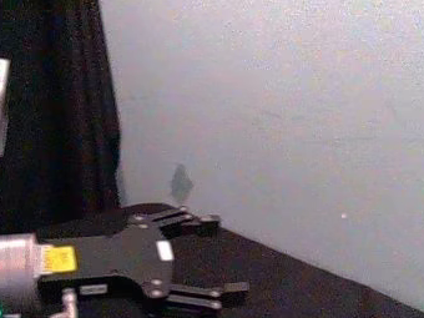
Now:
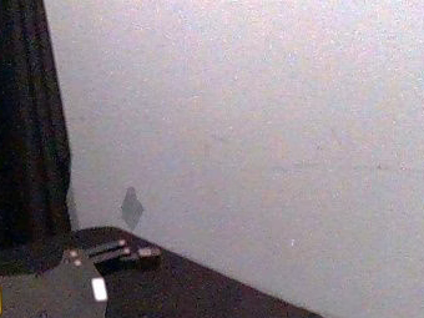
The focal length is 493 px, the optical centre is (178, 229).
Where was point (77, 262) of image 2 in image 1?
[144, 225]
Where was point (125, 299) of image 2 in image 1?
[178, 271]
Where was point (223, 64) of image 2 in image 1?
[277, 40]
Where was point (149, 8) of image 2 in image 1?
out of view
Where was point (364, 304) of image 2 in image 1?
[417, 276]
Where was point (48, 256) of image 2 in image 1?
[102, 231]
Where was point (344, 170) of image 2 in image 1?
[399, 142]
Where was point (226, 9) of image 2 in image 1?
out of view
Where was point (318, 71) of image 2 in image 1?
[374, 44]
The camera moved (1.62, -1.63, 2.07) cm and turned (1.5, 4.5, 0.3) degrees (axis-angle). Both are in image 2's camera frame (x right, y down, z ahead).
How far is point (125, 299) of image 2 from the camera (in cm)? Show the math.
In image 1: (178, 271)
Lens distortion: small
With the camera's turn undone = (178, 271) rotated by (-1.5, -4.5, -0.3) degrees = (139, 284)
Parallax in y = 284 - 299 = -15 px
Pixels from centre = 284 - 229 = 55 px
Depth = (focal length * move down - pixels from centre * move ahead) / parallax = (493 * (-1.63) - 55 * 2.07) / (-15) = (-803.59 - 113.85) / (-15) = -917.44 / (-15) = 61.2 cm
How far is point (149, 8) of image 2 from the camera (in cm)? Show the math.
In image 1: out of view, so can't triangulate
Depth by eye: about 65.9 cm
